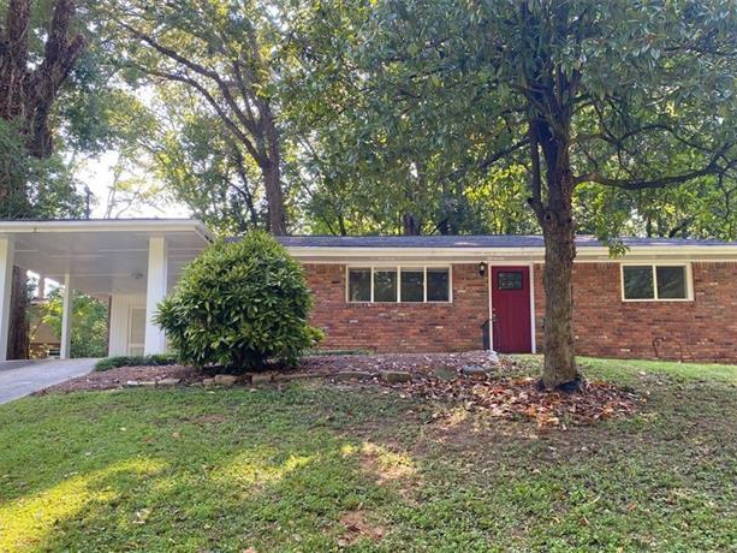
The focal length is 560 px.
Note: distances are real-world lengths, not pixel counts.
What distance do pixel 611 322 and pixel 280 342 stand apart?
26.0 feet

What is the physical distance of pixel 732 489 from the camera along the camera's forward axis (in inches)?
159

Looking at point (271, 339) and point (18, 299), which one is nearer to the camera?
point (271, 339)

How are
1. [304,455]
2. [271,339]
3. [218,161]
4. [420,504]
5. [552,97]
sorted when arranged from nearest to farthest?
[420,504] < [304,455] < [552,97] < [271,339] < [218,161]

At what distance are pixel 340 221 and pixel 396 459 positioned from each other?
17.8 m

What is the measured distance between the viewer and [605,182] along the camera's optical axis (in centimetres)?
689

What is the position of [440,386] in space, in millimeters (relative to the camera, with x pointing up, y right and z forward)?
(-1380, 910, 6919)

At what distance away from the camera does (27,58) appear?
50.1 feet

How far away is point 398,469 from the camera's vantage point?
449 cm

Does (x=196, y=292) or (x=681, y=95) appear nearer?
(x=681, y=95)

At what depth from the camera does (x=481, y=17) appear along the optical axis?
191 inches

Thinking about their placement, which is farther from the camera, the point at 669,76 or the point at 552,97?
the point at 552,97

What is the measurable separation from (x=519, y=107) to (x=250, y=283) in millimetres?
4050

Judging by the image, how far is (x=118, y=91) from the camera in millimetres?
20094

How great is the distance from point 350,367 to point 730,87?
553 centimetres

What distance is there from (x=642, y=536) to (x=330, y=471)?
2.29m

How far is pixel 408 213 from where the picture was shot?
8487mm

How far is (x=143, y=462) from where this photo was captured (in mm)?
4744

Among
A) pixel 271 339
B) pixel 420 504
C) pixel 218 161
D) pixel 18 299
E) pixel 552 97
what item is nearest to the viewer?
pixel 420 504

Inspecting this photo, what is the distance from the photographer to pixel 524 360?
27.9 feet

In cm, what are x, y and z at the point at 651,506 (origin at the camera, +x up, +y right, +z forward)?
(-164, 201, 385)

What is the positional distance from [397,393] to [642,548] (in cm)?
352

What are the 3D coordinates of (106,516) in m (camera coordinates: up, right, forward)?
(-1.64, -1.79, 3.90)
